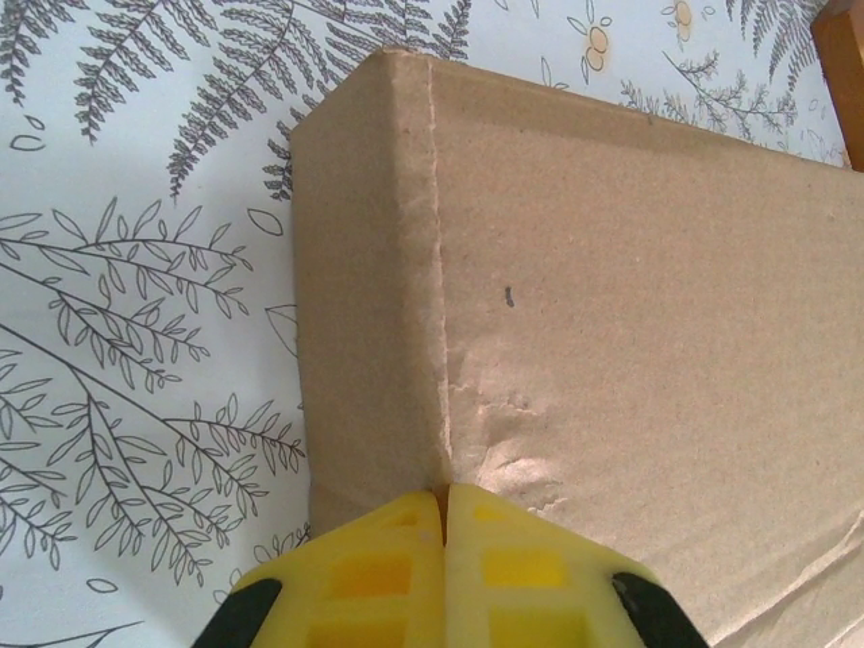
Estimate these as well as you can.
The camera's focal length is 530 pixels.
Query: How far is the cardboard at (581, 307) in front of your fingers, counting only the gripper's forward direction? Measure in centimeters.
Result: 3.3 cm
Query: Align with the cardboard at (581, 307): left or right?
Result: right
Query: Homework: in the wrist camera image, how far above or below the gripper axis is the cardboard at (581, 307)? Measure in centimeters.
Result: 2.6 cm up
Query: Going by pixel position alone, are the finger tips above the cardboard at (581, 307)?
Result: no
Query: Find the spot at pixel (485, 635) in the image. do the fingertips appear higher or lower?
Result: higher
